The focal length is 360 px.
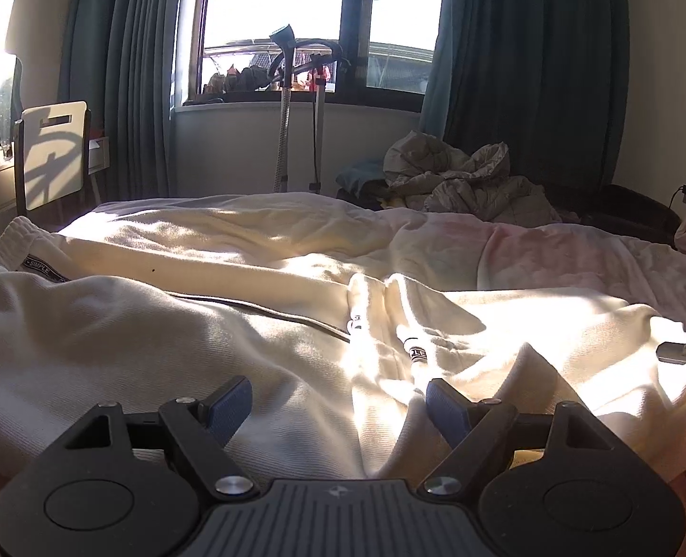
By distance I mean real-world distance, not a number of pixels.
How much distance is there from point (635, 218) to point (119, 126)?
8.515ft

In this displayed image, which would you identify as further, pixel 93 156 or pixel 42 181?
pixel 93 156

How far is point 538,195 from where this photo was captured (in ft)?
4.010

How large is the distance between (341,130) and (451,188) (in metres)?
0.659

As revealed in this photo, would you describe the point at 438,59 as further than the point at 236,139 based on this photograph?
No

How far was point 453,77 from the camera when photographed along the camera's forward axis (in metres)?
1.350

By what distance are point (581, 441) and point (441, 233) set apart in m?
0.472

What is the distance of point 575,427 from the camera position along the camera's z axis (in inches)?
3.03

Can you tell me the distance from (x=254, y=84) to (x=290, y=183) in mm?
642

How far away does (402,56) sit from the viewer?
1.570 m

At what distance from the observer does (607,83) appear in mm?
1364

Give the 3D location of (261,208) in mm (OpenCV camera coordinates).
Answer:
(-117, -102, 502)

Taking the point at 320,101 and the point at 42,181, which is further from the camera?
the point at 320,101

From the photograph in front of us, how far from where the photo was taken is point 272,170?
5.317 ft

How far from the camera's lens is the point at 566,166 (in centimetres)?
160.6

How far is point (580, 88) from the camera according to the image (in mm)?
1402

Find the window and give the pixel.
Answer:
(267, 28)

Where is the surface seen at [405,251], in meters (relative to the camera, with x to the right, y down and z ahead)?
(0.082, -0.036, 0.468)
